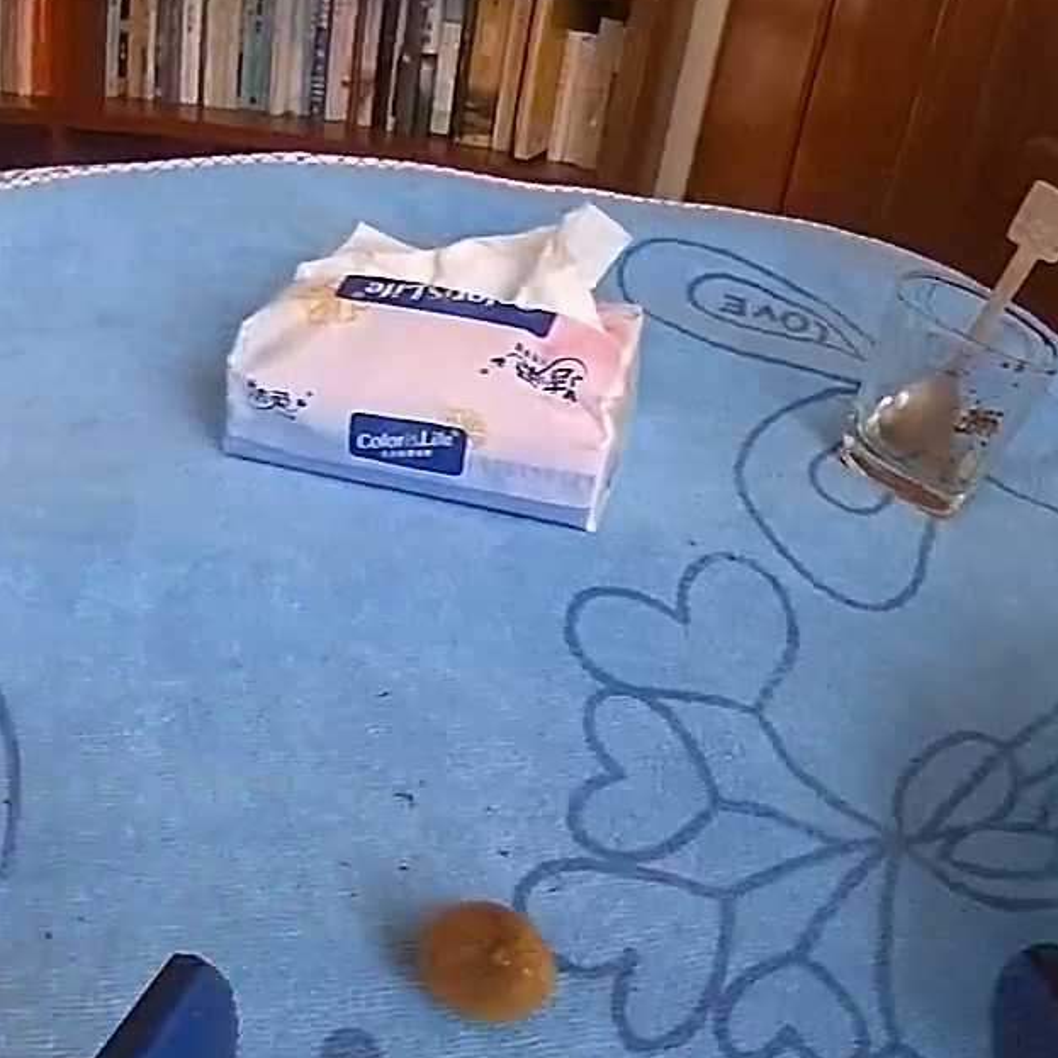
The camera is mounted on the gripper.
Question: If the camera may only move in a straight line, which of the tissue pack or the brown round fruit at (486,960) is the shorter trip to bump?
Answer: the brown round fruit

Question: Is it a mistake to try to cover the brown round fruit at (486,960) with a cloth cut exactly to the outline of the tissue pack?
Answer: no

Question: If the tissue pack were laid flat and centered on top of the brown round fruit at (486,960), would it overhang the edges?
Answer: yes

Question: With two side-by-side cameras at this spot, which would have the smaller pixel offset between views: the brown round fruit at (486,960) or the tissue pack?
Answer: the tissue pack

